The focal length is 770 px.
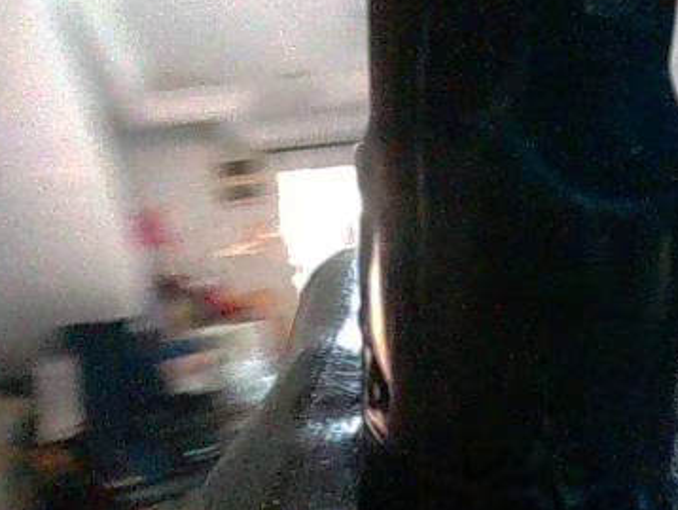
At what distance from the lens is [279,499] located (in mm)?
58

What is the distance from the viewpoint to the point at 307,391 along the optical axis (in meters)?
0.06

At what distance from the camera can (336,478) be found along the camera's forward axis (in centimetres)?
5.9

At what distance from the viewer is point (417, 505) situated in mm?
57

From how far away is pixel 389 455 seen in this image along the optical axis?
57 mm
